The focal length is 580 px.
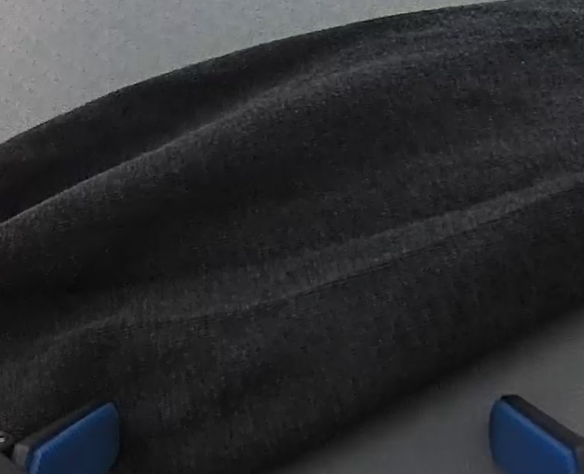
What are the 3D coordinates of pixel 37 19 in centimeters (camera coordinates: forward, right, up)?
(27.6, -13.8, 11.8)

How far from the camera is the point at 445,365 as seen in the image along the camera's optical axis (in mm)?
147

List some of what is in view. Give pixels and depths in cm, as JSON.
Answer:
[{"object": "dark grey knit sweater", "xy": [336, 190], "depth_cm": 16.6}]

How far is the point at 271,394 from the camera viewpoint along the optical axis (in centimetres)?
14.4

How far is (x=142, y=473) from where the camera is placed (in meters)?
0.142

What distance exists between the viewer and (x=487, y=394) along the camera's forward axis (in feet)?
0.501

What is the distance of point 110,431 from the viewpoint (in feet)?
0.403

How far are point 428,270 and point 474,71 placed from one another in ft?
0.250

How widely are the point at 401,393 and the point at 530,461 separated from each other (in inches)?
1.83

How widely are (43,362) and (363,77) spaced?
0.411ft

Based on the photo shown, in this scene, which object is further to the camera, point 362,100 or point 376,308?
point 362,100

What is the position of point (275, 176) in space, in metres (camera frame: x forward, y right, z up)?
(0.167, -0.005, 0.017)

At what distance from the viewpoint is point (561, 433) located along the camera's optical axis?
9.8cm

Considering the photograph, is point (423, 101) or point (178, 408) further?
point (423, 101)

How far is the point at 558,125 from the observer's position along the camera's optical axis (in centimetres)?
16.8

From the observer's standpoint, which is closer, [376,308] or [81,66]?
[376,308]

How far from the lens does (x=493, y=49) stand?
0.185m

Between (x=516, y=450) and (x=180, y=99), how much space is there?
5.64 inches
